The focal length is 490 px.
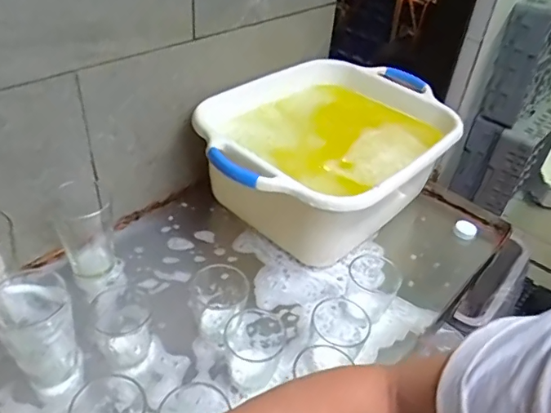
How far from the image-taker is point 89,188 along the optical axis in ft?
2.567

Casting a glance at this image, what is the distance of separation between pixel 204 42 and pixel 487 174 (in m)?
1.760

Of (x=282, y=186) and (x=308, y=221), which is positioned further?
(x=308, y=221)

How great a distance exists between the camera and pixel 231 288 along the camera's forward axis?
2.386 feet

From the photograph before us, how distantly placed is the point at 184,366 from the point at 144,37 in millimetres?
477

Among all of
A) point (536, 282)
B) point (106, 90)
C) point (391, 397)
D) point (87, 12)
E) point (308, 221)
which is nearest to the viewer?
point (391, 397)

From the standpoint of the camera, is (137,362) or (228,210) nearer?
(137,362)

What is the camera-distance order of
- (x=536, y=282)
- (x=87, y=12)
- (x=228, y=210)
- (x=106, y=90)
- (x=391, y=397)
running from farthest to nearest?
1. (x=536, y=282)
2. (x=228, y=210)
3. (x=106, y=90)
4. (x=87, y=12)
5. (x=391, y=397)

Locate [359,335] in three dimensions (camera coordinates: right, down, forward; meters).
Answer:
(0.126, 0.194, 0.733)

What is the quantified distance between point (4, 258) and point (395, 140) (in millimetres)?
652

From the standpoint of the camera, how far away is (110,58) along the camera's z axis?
70.5cm

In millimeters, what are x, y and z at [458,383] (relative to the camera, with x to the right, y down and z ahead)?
(114, 110, 301)

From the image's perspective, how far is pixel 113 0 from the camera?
67.2cm

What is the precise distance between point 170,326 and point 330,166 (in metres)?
0.355

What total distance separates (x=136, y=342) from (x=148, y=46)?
1.414 feet

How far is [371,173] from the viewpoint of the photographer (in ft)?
2.683

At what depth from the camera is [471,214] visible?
3.173ft

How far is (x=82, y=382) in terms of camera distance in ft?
2.115

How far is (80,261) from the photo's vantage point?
2.498ft

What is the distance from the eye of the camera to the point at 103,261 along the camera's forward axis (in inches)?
30.41

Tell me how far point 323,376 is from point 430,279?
546 mm

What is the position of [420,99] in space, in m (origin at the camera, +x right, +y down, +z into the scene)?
(0.286, -0.211, 0.958)

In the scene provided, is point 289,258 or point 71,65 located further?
point 289,258
